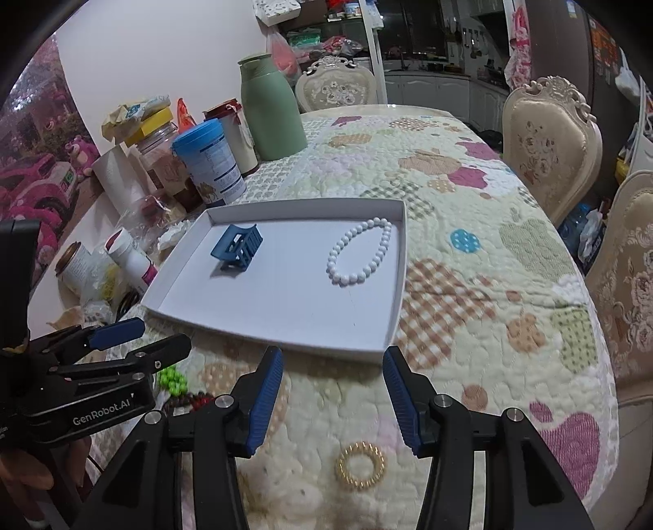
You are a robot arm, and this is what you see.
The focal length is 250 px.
The distance between the lens and the point at (x=243, y=156) is 48.8 cm.
The point at (x=381, y=93) lies at roughly 124.9 cm from the camera.
The z-distance from the camera to the point at (x=192, y=286) is 33.0 cm.
